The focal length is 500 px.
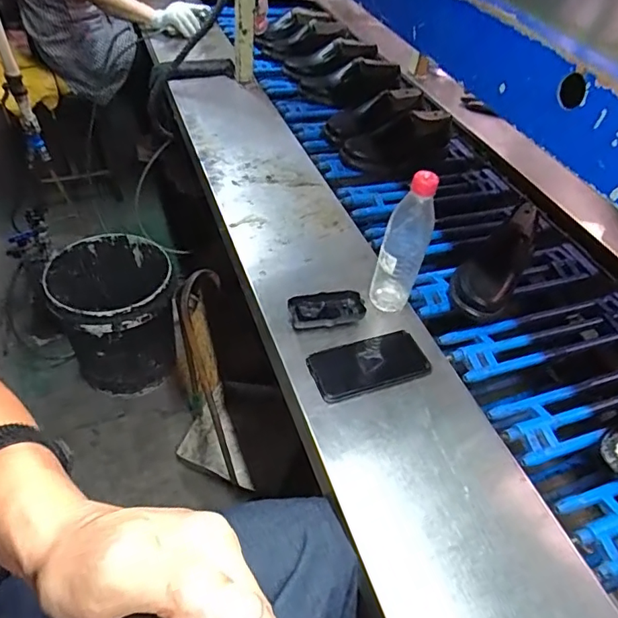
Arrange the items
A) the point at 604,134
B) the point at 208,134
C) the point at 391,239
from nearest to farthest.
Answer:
the point at 604,134, the point at 391,239, the point at 208,134

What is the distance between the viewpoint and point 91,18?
1.640 metres

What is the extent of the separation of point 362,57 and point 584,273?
85.1cm

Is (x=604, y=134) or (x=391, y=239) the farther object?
(x=391, y=239)

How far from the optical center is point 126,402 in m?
1.492

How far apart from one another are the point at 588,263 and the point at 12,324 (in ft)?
5.305

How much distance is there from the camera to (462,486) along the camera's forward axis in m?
0.589

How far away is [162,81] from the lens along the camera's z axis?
1.319m

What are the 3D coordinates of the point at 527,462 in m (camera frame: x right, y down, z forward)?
(0.296, 0.208, 0.679)

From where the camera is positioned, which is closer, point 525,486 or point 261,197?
point 525,486

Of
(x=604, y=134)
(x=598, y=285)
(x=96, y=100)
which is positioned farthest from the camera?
(x=96, y=100)

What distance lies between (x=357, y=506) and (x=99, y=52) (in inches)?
68.85

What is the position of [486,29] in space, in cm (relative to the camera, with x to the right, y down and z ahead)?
(18.0, -28.4, 51.1)

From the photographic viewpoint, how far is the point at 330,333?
0.735m

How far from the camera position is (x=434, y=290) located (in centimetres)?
87.7

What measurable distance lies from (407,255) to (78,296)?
1.065 metres

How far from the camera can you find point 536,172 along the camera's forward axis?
45.76 inches

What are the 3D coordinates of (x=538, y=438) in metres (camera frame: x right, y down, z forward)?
(0.317, 0.179, 0.693)

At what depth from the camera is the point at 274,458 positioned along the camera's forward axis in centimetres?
132.7

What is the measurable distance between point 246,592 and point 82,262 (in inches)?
53.30

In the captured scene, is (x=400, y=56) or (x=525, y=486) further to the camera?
(x=400, y=56)

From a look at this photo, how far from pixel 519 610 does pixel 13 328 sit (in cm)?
159.9

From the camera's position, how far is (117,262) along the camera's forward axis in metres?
1.430
